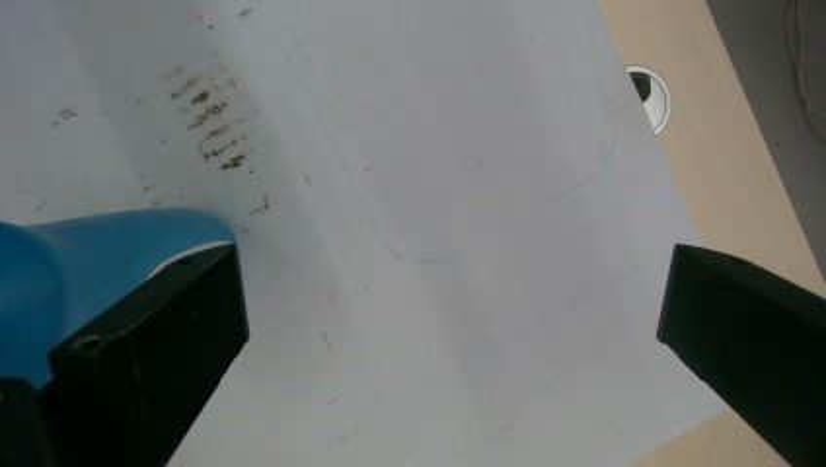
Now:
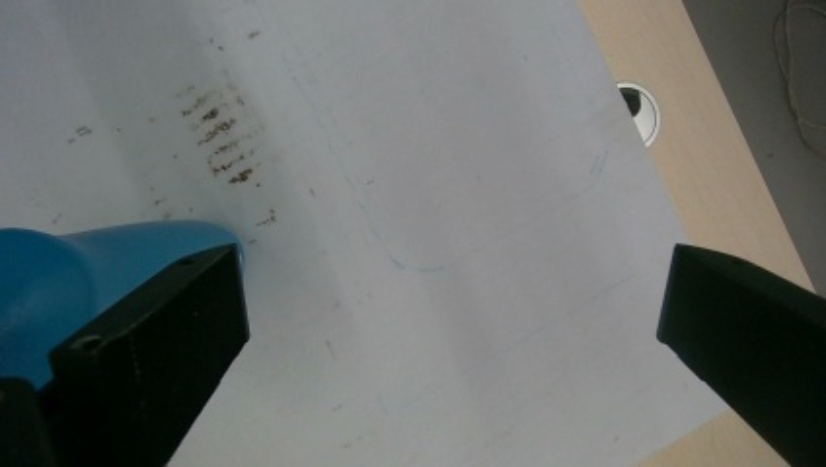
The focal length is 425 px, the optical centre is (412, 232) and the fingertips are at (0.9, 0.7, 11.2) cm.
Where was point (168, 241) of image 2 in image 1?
[156, 231]
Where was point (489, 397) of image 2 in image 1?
[489, 392]
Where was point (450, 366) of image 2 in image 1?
[449, 360]
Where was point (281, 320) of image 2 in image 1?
[276, 311]
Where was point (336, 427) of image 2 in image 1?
[332, 421]
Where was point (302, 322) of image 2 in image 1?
[298, 313]
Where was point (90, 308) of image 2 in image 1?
[59, 305]
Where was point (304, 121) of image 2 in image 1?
[299, 105]
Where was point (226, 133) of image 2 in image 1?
[218, 117]
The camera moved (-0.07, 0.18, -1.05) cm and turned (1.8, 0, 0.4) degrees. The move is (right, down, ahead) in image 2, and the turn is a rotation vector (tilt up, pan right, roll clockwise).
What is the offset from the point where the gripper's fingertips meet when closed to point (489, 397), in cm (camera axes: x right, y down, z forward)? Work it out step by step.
Same point in image 1: (489, 392)
Lens distortion: small, but the shift is too small to rely on once the turn is undone
Depth ~ 29.6 cm
Right of the camera = (x - centre x) * depth / focal length = (489 - 412) * 29.6 / 425 = 5.4 cm
Down from the camera = (y - centre y) * depth / focal length = (397 - 232) * 29.6 / 425 = 11.5 cm
From the fingertips = (right, down, depth) - fingertips = (5.4, 11.5, 29.6) - (0.9, 0.7, 11.2) = (4.5, 10.8, 18.4) cm
Would the fingertips close on that exact spot? no
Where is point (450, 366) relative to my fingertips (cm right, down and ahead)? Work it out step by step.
Same point in image 1: (449, 360)
Lens distortion: small
Without the rotation = (449, 360) rotated by (-1.8, 0, -0.4) degrees = (450, 374)
Shift in y = 374 - 366 = 8 px, too small to triangulate
Depth ~ 29.4 cm
Right of the camera = (x - centre x) * depth / focal length = (450 - 412) * 29.4 / 425 = 2.6 cm
Down from the camera = (y - centre y) * depth / focal length = (366 - 232) * 29.4 / 425 = 9.3 cm
From the fingertips = (right, down, depth) - fingertips = (2.6, 9.3, 29.4) - (0.9, 0.7, 11.2) = (1.7, 8.6, 18.2) cm
Would the fingertips close on that exact spot? no
